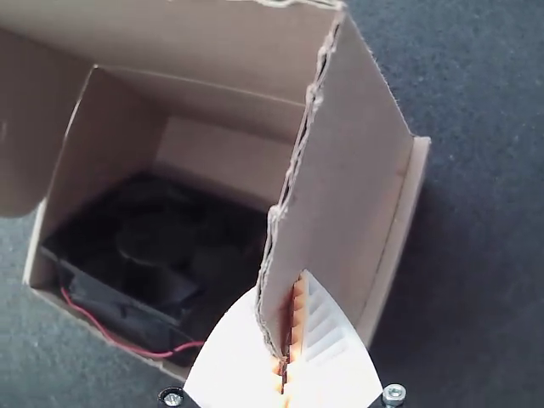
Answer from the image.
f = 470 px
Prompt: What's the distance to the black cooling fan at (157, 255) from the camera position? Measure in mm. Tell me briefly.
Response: Depth: 221 mm.

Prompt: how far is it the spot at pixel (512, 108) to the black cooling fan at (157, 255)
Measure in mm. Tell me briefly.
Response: About 222 mm.

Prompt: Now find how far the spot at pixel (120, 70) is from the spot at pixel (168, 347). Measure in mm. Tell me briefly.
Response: ~140 mm

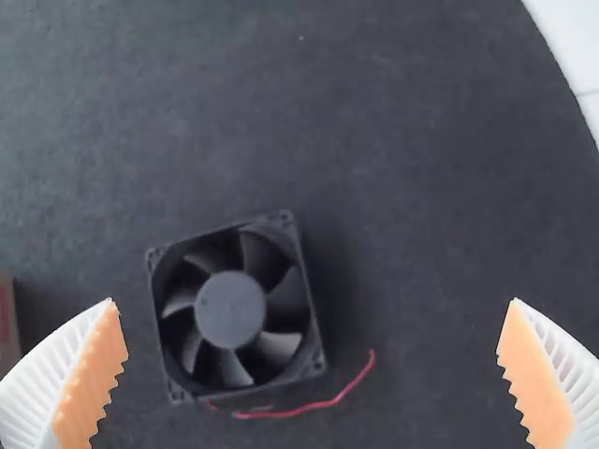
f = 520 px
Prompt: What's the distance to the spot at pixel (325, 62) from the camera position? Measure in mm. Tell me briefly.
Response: Depth: 360 mm.

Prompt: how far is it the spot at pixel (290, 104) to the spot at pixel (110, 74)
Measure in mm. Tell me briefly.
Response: About 163 mm.

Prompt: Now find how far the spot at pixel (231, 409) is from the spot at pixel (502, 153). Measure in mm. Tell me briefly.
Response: ~242 mm

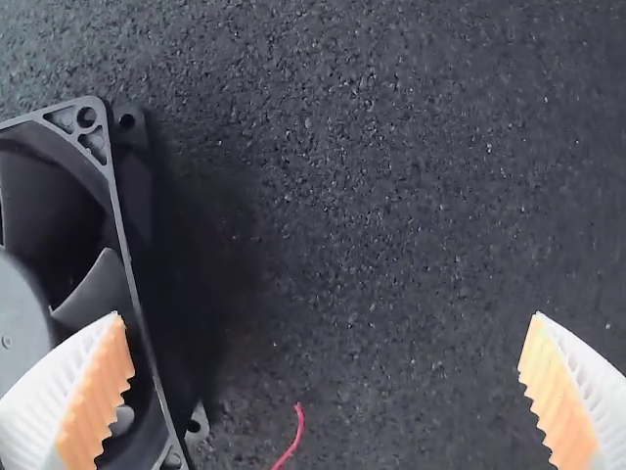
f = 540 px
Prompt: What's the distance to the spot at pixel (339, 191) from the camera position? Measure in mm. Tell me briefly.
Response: Depth: 137 mm.

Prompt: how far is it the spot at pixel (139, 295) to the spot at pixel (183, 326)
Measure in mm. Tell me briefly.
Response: About 36 mm.

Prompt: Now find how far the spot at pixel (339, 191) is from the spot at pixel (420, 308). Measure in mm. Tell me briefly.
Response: ~38 mm

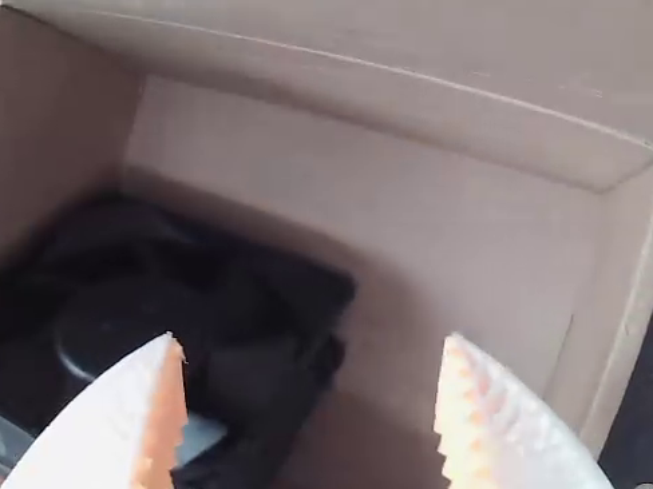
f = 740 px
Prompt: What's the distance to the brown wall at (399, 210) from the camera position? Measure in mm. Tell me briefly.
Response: Depth: 231 mm.

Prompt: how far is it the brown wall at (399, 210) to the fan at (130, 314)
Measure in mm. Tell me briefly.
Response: About 89 mm.

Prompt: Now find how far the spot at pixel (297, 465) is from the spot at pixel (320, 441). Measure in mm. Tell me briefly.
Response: ~12 mm

